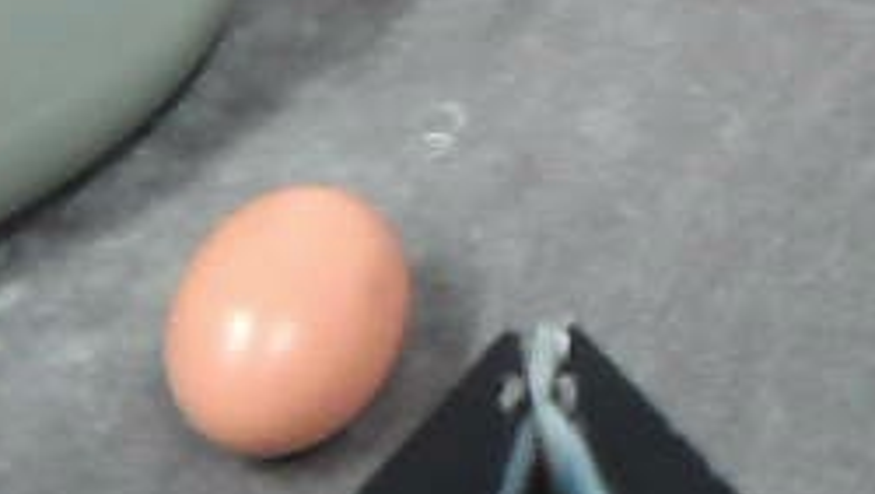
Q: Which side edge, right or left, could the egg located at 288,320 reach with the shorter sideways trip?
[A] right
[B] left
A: B
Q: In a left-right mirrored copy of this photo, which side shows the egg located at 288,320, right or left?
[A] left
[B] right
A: B
